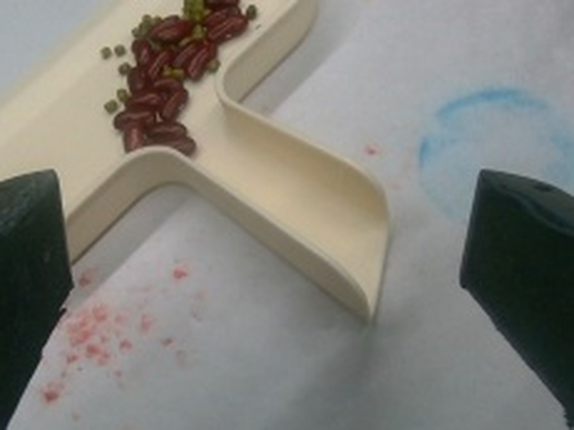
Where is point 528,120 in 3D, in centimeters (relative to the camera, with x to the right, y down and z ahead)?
(6.9, -2.7, 16.3)

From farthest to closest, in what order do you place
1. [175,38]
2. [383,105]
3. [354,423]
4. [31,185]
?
1. [175,38]
2. [383,105]
3. [354,423]
4. [31,185]

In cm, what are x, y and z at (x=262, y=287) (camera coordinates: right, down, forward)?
(-0.7, 2.1, 15.2)

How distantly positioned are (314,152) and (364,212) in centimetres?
2.3

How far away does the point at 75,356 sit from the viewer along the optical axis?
0.15 metres

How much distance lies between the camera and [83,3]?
24.8 cm

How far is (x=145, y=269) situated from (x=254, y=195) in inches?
1.62

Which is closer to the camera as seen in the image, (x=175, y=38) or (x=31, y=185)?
(x=31, y=185)

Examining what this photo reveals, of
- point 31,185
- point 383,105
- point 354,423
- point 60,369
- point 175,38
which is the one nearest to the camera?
point 31,185

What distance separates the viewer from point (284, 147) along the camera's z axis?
0.552ft

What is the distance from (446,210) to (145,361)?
0.09 metres

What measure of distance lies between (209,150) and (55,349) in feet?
0.27

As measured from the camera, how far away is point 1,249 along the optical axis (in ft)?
0.25

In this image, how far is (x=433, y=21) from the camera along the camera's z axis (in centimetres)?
19.2

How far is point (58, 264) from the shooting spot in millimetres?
97

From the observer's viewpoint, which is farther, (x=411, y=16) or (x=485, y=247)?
(x=411, y=16)

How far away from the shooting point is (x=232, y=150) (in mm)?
181

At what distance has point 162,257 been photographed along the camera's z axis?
0.17m

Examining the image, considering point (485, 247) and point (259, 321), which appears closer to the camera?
point (485, 247)

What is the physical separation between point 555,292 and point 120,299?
11.9 centimetres

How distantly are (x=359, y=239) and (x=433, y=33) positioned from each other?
0.08 meters

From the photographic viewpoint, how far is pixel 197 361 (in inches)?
5.70

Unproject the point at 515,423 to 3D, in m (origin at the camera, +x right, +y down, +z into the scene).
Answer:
(0.050, 0.046, 0.122)
